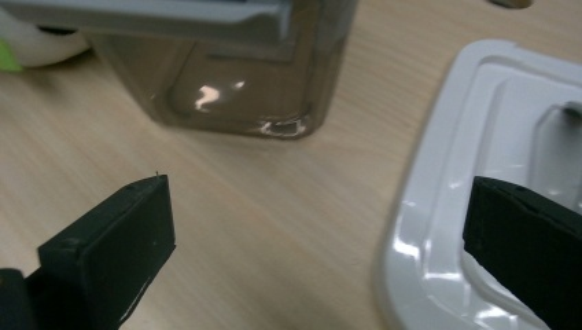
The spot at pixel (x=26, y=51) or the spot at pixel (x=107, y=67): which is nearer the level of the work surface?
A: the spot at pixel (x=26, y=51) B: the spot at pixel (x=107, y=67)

B

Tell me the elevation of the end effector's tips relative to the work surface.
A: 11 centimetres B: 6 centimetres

B

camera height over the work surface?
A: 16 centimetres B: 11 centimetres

A

